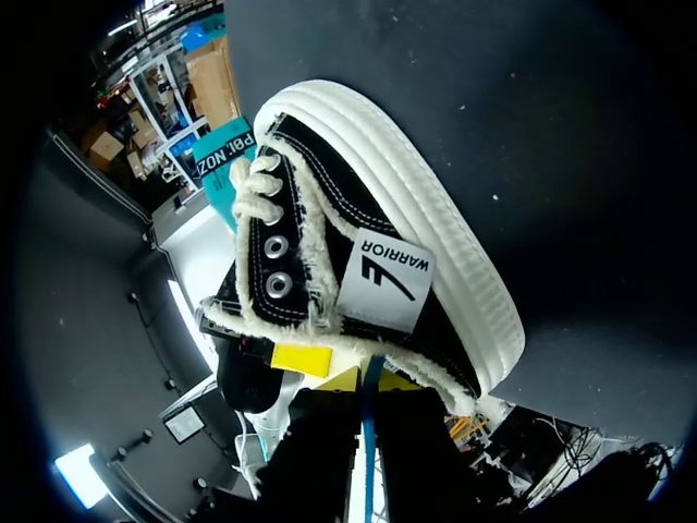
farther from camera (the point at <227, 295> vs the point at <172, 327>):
the point at <172, 327>
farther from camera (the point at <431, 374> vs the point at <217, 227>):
the point at <217, 227>
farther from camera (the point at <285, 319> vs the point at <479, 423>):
the point at <479, 423>
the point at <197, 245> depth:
2.91 meters
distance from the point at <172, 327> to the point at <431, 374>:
3.74 meters
